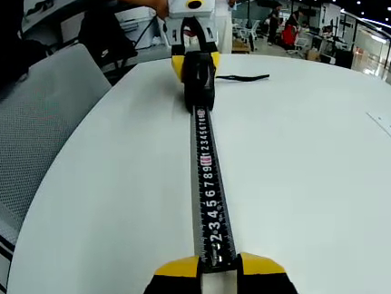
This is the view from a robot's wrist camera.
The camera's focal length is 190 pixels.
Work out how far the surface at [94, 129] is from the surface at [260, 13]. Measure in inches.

221.2

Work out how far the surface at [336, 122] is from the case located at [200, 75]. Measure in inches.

9.1

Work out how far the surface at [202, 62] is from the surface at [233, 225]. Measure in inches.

8.7

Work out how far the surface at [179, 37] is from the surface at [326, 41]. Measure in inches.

182.4

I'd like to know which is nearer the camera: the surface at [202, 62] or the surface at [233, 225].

surface at [233, 225]

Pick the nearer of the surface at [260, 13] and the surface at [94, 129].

surface at [94, 129]

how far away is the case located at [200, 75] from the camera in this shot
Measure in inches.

10.4

